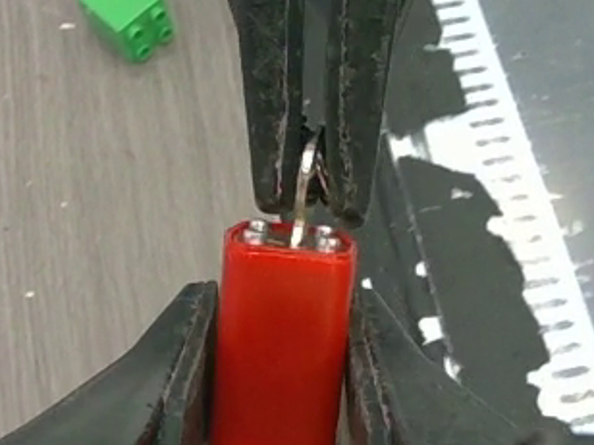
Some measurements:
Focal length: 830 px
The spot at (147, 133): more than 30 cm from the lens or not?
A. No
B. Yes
B

